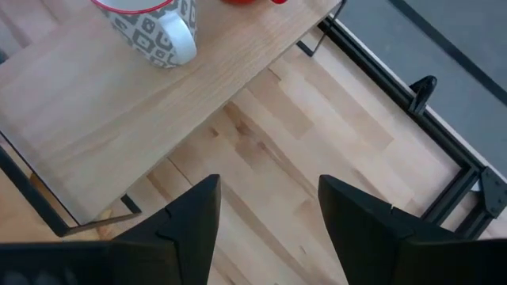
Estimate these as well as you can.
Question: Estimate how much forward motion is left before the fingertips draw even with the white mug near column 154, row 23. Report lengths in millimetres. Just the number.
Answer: 125

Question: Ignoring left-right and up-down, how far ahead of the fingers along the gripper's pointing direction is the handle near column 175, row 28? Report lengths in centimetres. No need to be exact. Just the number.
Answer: 12

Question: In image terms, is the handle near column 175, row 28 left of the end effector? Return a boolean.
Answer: True

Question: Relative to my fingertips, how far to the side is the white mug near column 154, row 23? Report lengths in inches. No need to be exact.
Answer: 3 left

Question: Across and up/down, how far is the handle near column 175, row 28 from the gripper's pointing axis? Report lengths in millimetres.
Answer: 71 left, then 69 up

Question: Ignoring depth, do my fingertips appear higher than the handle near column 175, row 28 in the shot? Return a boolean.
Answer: False

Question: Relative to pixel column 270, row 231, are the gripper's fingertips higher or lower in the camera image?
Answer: Higher

